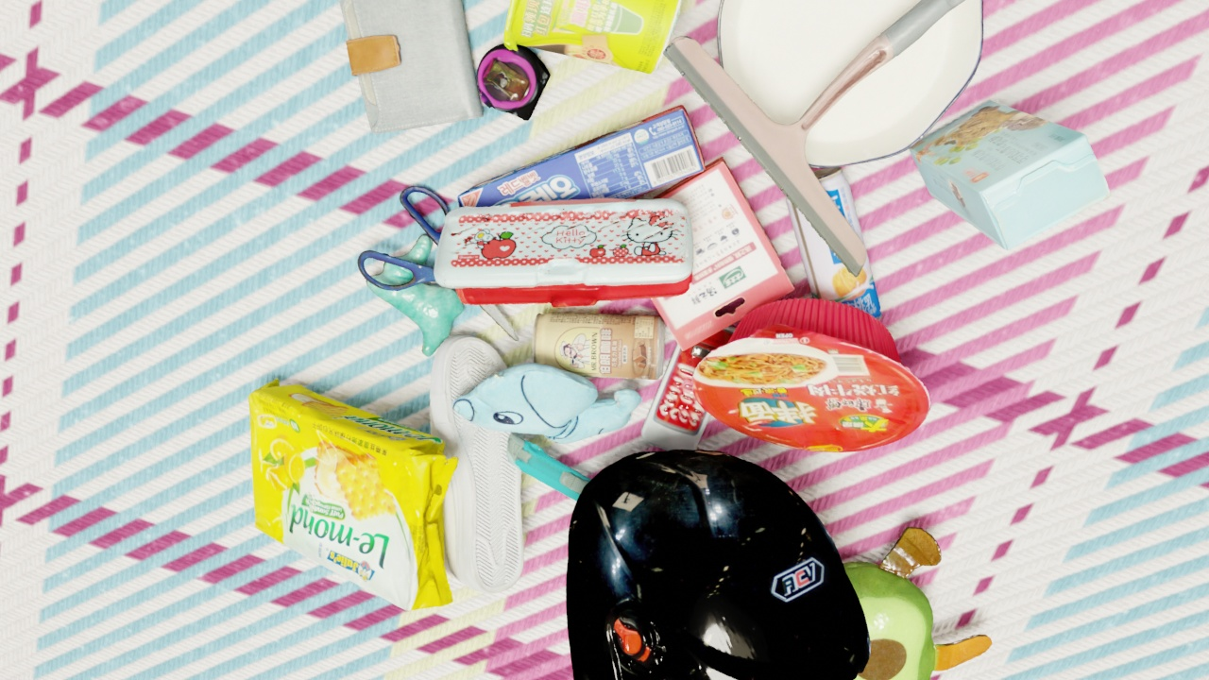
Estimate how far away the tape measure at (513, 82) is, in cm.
72.8
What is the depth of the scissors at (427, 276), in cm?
78.5
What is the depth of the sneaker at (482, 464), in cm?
82.9
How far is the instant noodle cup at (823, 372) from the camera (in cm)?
73.3
